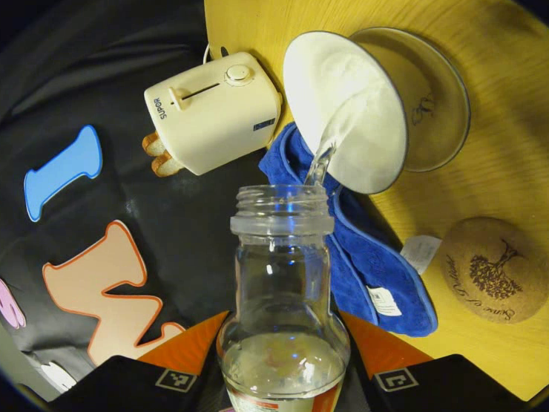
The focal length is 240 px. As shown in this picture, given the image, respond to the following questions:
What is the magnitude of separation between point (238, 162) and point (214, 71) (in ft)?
0.830

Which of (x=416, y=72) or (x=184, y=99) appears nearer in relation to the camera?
(x=416, y=72)

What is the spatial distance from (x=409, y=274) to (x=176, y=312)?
0.446 metres

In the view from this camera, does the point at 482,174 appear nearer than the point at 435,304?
Yes

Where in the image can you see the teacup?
[345,113]

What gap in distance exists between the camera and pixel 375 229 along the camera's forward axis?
239 mm

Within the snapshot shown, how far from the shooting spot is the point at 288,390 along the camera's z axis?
0.067 metres

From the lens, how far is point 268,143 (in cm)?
44.2

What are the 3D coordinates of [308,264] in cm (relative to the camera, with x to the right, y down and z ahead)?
(1.3, 2.5, 8.5)

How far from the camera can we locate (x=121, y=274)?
0.406 metres

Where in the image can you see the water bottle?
(283,316)

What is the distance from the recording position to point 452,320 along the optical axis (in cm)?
18.8

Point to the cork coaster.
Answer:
(495, 269)

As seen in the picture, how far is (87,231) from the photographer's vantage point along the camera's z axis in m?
0.416

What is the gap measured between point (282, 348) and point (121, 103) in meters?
0.671

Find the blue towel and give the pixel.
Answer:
[367, 272]

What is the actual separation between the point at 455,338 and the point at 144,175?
2.059 ft

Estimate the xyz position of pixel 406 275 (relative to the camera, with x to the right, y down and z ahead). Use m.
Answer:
(0.148, 0.087, 0.226)

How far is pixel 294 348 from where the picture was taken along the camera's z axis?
0.077m

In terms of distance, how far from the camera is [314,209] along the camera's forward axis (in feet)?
0.288

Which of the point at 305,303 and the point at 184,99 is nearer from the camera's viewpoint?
the point at 305,303

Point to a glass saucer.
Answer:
(441, 102)
